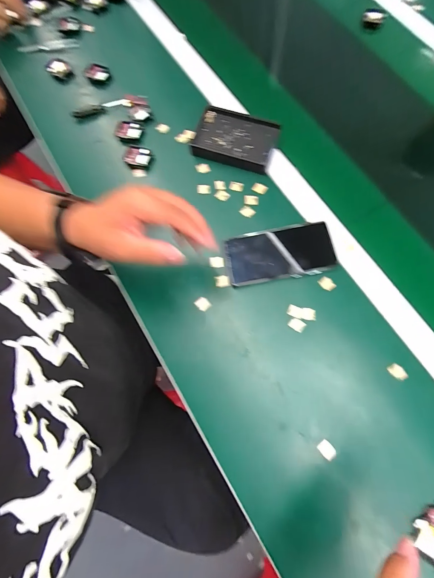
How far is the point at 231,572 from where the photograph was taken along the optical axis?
0.90m

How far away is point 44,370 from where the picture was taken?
26.6 centimetres

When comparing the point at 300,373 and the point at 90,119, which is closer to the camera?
the point at 300,373

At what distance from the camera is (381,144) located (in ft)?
3.12

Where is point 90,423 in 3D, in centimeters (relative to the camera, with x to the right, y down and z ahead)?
(-13.5, 14.5, 31.4)

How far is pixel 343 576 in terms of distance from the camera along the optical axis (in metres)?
0.31

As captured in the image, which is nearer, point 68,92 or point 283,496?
point 283,496

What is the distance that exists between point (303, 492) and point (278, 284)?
0.27 metres

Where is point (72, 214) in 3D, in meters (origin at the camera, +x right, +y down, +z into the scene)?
(-0.150, -0.080, 0.302)

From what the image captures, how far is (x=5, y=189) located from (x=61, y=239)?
0.10m

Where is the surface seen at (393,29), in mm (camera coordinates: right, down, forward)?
(365, -536, 536)

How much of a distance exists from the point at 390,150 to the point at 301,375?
1.02 metres

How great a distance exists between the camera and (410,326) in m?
0.38

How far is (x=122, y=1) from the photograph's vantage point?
0.59 m

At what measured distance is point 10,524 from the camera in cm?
20.5

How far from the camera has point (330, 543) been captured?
1.064 feet

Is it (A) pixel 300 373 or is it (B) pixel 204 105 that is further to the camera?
(B) pixel 204 105

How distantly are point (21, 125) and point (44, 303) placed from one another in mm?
778

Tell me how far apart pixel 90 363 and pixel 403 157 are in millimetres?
1246

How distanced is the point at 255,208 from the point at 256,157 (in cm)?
8.9

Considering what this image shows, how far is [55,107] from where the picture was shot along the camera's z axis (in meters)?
0.53

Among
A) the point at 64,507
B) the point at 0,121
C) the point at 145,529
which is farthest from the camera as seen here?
the point at 0,121

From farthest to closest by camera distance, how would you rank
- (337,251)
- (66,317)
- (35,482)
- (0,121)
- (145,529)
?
1. (0,121)
2. (145,529)
3. (337,251)
4. (66,317)
5. (35,482)
